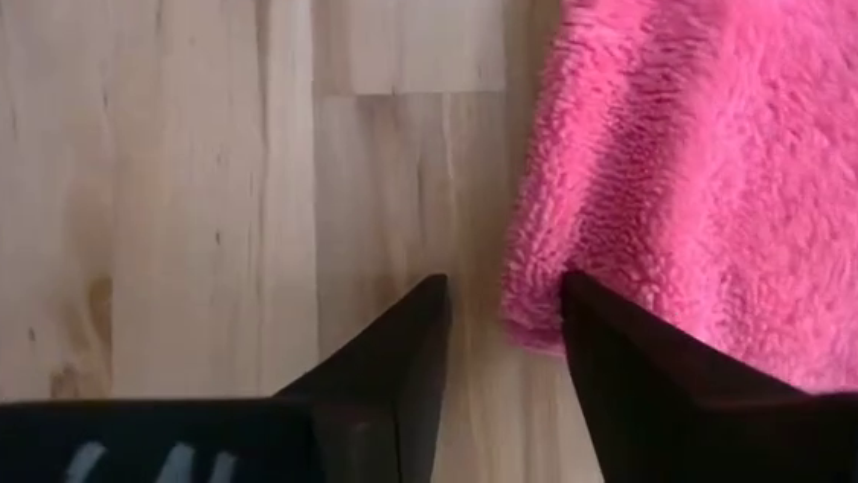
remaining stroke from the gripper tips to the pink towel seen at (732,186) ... 0.009 m
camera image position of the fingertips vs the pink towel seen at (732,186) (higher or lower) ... lower
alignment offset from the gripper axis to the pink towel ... 0.050 m to the right / 0.022 m up
